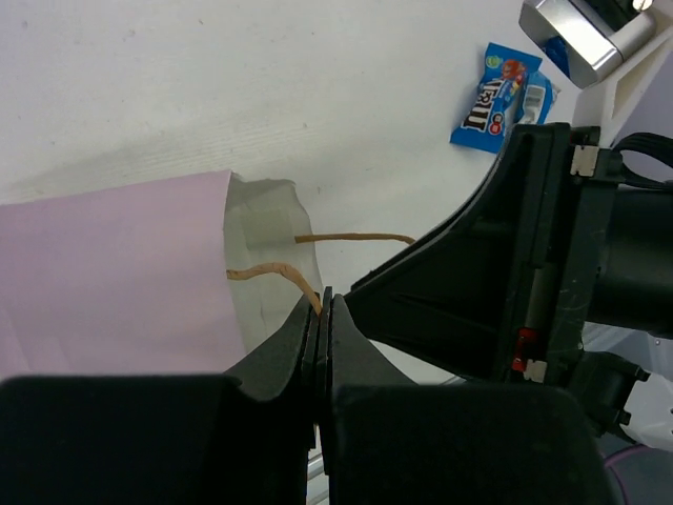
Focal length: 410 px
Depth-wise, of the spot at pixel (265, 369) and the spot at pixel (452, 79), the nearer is the spot at pixel (265, 369).
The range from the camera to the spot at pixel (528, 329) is 15.2 centimetres.
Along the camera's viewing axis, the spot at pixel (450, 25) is 47.7 centimetres out.
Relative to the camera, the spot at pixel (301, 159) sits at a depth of 41.3 centimetres.
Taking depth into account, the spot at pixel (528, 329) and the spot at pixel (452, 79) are 41.0 centimetres apart.
